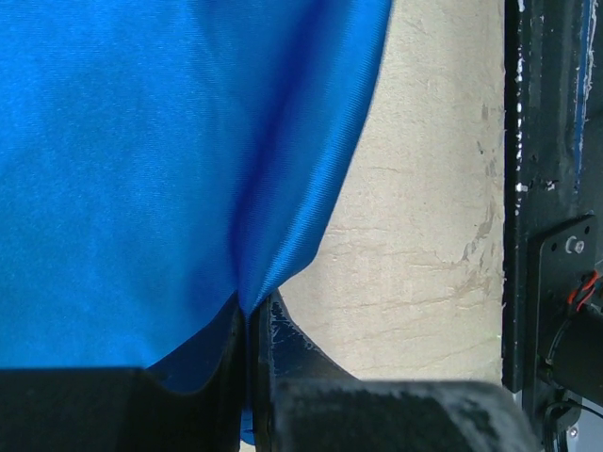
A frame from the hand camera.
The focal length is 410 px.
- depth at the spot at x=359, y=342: 9.2 inches.
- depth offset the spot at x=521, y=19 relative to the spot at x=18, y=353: 4.1 inches.
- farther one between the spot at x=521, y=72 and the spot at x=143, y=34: The spot at x=521, y=72.
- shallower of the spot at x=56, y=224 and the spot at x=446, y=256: The spot at x=56, y=224.
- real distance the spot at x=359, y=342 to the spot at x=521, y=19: 8.3 inches.
